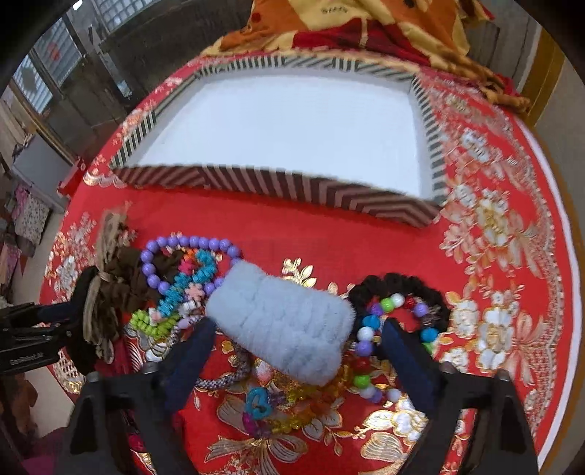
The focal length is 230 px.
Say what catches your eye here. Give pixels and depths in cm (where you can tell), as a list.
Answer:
- coloured bead bracelet (369,329)
- black scrunchie (398,283): 13.5 cm
- striped box (278,183): 15.1 cm
- pale blue fluffy band (282,322)
- purple bead bracelet (190,243)

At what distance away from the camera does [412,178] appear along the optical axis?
0.169 m

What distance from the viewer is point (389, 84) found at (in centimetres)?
21.6

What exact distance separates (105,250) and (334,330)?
0.189 metres

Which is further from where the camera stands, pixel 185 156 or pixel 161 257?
pixel 185 156

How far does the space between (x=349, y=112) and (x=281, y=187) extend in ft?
0.458

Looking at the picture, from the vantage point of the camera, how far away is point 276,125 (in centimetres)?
20.6

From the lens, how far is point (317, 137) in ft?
0.638

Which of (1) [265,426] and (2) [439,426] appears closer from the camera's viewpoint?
(2) [439,426]

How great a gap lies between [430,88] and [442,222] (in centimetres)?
26.8

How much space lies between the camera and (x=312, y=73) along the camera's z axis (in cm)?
23.7

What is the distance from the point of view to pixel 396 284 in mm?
135

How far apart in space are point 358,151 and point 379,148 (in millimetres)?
22

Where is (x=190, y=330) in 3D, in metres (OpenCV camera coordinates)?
(-0.076, 0.052, 0.147)

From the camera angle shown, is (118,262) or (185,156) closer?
(118,262)

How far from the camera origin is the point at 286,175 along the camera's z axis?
14.0 centimetres

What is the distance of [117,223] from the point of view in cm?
15.3

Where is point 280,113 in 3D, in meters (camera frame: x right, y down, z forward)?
(-0.016, -0.164, 0.214)
